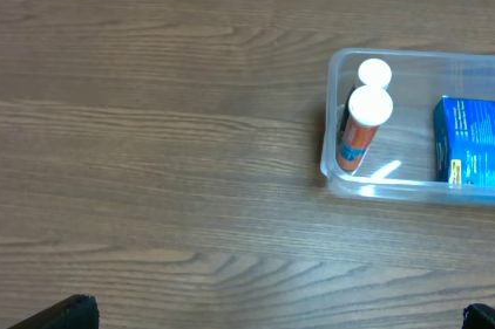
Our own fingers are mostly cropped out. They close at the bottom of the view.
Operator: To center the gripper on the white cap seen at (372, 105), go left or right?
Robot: Right.
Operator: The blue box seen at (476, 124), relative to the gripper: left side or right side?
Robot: Right.
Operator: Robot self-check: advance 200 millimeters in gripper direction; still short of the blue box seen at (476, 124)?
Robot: Yes.
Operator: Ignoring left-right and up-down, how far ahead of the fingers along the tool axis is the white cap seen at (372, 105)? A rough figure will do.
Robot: Approximately 9 inches.
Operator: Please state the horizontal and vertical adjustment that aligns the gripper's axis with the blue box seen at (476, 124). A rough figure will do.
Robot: 8 inches to the right; 2 inches down.
